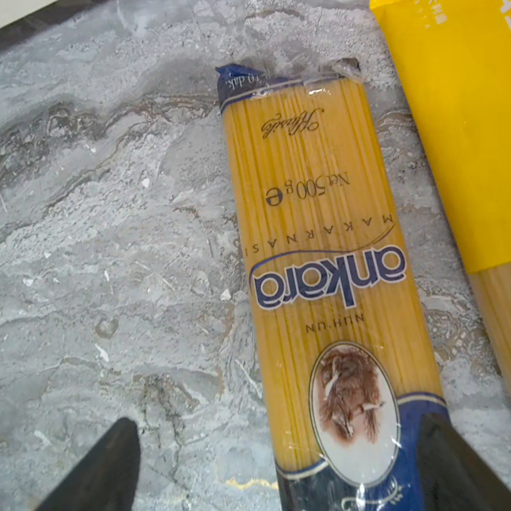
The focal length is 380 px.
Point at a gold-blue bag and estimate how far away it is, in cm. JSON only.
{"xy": [322, 269], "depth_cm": 19.1}
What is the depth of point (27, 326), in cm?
23.7
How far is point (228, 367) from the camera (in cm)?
21.2
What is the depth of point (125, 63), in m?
0.269
